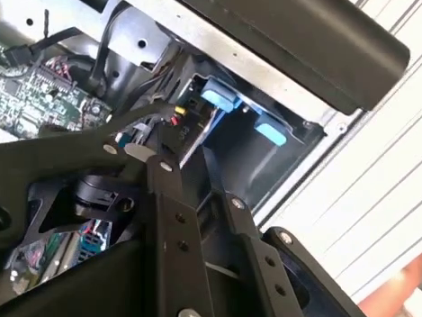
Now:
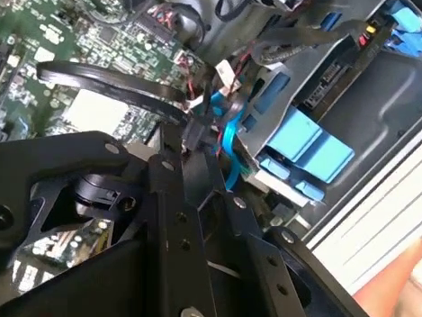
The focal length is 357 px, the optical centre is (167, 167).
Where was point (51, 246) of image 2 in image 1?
out of view
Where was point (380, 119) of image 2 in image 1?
[249, 185]
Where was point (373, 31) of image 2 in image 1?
[184, 113]
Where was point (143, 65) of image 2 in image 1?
[52, 113]
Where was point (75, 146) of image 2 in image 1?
on the gripper
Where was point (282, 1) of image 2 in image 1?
[137, 64]
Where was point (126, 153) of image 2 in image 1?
on the gripper
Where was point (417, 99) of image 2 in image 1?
[274, 172]
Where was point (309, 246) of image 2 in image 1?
hidden
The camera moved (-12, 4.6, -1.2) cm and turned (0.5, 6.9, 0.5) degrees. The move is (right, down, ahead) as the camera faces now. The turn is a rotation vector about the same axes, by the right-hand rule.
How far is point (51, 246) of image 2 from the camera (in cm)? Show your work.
Same point in image 1: out of view, so can't triangulate
Depth by eye ~ 39.0 cm
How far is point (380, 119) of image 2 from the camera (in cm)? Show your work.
Same point in image 1: (249, 185)
Lens distortion: small
With the camera's turn undone = (249, 185) rotated by (-0.5, -6.9, -0.5) degrees = (205, 187)
Disparity in x = 205 - 380 = -175 px
Pixels from centre = 205 - 167 = 38 px
Depth = (focal length * move right - pixels from centre * move ahead) / disparity = (357 * (-12) - 38 * (-1.2)) / (-175) = (-4284 - (-45.6)) / (-175) = -4238.4 / (-175) = 24.2 cm
